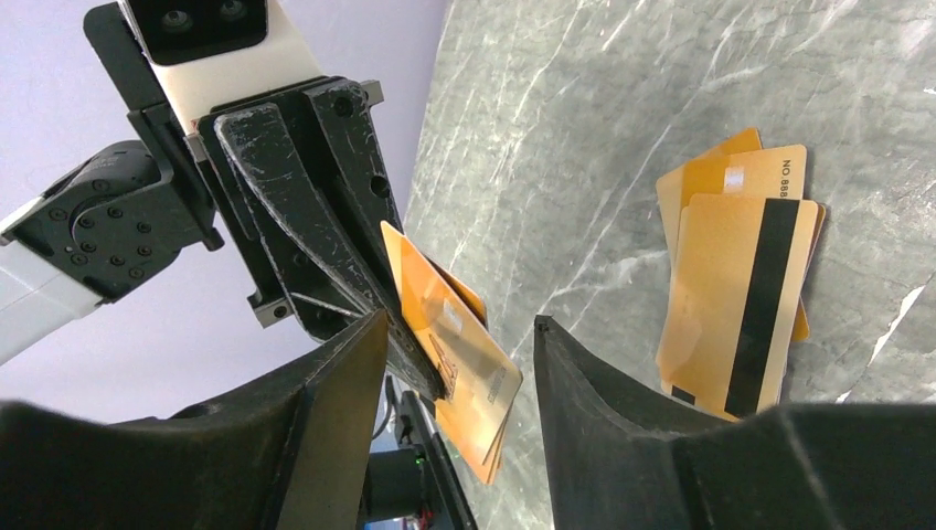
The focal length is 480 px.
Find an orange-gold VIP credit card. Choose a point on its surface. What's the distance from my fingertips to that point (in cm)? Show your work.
Where the fingertips would meet: pixel (458, 323), depth ≈ 14.9 cm
Orange-gold VIP credit card: pixel (745, 234), depth ≈ 18.6 cm
Forward = object depth - fingertip depth = 18.6 - 14.9 = 3.7 cm
Right of the fingertips ≈ 11.1 cm
Down from the fingertips ≈ -3.0 cm
Total distance = √(forward² + right² + down²) = √(3.7² + 11.1² + (-3.0)²) = 12.1 cm
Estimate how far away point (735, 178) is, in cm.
19.3
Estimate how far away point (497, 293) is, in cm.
38.3
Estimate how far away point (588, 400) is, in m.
0.08
